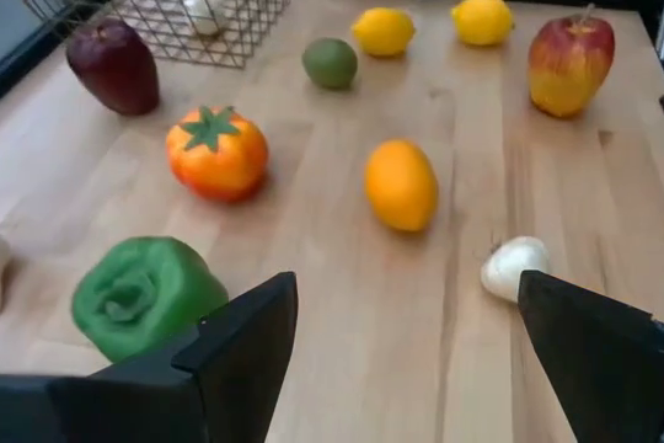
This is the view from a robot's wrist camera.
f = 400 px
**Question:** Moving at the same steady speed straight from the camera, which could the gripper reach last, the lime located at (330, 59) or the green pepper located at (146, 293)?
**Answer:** the lime

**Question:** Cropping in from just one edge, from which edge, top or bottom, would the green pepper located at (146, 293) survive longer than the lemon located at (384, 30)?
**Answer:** top

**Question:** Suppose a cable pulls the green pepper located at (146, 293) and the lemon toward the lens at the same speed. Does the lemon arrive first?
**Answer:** no

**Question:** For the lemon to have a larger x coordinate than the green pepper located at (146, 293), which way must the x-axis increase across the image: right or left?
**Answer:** right

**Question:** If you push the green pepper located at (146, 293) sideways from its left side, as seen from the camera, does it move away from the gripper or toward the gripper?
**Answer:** toward the gripper

